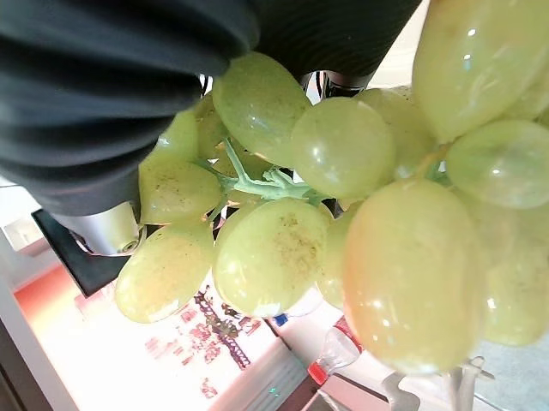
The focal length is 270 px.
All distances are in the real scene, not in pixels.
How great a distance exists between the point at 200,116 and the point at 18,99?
0.169 feet

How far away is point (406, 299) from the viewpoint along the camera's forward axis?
0.062 m

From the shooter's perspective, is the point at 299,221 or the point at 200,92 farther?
the point at 299,221

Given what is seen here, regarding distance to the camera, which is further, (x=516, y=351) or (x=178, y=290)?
(x=516, y=351)

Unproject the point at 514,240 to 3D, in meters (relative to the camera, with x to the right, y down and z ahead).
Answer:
(0.064, 0.006, 0.068)

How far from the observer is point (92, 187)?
62mm

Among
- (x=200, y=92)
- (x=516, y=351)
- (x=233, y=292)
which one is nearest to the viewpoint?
(x=200, y=92)

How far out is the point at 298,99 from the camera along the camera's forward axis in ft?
0.257

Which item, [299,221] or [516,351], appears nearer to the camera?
[299,221]

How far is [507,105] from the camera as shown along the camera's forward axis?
0.064m

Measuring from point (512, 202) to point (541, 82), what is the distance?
2.8cm

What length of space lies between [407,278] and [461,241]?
1.6 cm

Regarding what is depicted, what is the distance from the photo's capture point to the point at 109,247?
84 mm

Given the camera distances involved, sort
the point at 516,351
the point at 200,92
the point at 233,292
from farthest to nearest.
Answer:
the point at 516,351 > the point at 233,292 > the point at 200,92

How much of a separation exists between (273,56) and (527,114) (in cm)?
6.8

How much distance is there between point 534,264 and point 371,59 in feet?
0.237

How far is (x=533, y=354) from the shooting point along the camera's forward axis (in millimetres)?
384

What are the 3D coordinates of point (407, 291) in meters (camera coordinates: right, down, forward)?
(0.034, 0.017, 0.063)

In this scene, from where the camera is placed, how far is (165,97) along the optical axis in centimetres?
5.5

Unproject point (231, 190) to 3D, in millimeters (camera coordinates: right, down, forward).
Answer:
(-11, -10, 99)

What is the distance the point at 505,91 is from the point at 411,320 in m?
0.056

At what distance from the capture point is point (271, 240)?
82 millimetres

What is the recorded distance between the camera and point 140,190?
0.084m
